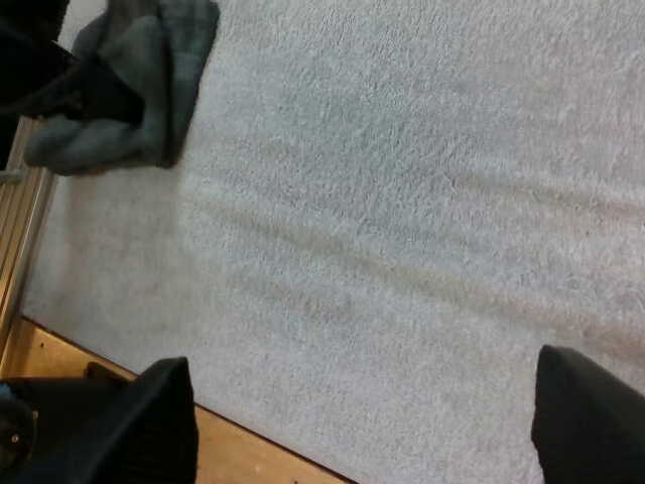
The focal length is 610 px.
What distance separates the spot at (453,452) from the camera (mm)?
368 mm.
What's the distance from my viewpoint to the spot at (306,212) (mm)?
457 mm.
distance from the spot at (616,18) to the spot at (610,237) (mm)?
126 mm.
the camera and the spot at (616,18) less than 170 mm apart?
No.
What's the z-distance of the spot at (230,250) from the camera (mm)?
494 mm.
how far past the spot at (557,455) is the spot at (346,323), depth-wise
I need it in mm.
320 mm.
